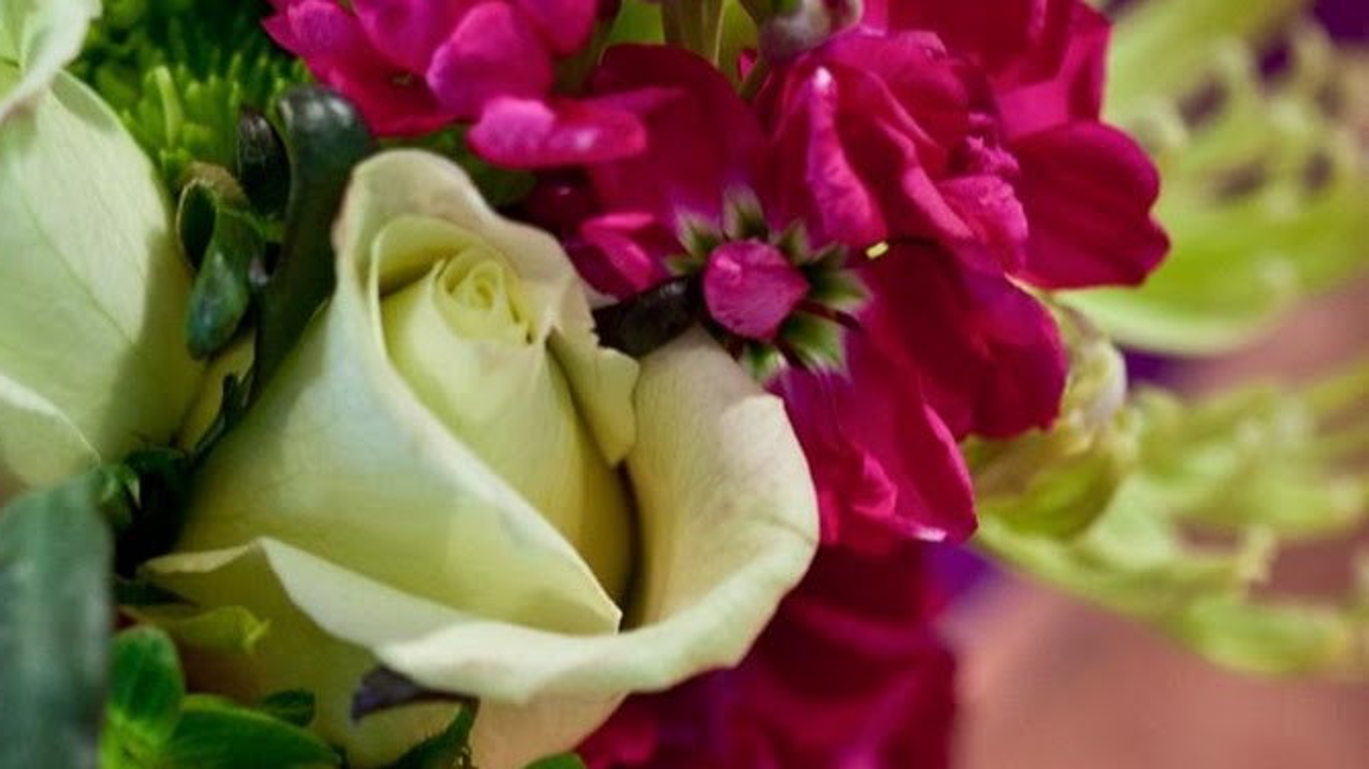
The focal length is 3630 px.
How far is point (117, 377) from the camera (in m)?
0.31
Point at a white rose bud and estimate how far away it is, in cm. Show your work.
Position in the image: (490, 485)
Opposite edges: (248, 420), (797, 577)
Apparent span = √((797 − 248)² + (577 − 420)²) = 571 px
Real span ≈ 4.7 cm
Distance = focal length × real span ÷ apparent span = 3630 × 4.7 ÷ 571 = 29.9 cm
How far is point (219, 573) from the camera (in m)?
0.31
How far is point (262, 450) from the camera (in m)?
0.30
